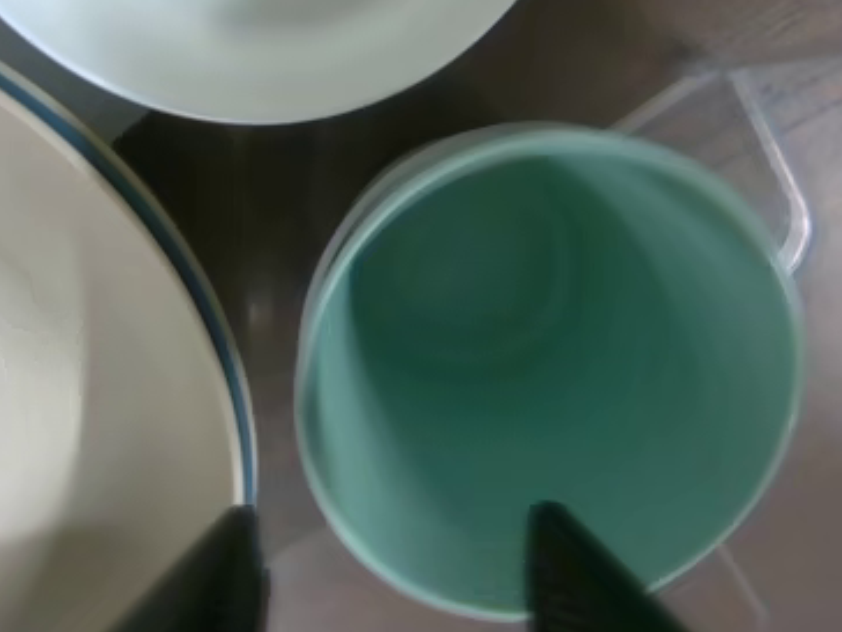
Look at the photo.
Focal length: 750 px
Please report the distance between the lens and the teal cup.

The teal cup sits about 212 mm away.

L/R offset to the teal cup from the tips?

Something like 42 mm to the right.

